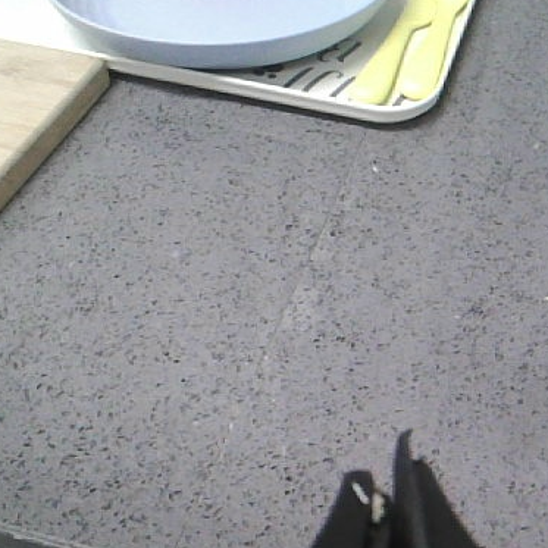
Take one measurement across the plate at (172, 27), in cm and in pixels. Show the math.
Physical size: about 16.0 cm
Edges: (80, 29), (359, 29)
Size in the image = 359 - 80 = 279 px
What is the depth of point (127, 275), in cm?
33.4
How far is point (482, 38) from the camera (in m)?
0.473
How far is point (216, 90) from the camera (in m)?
0.420
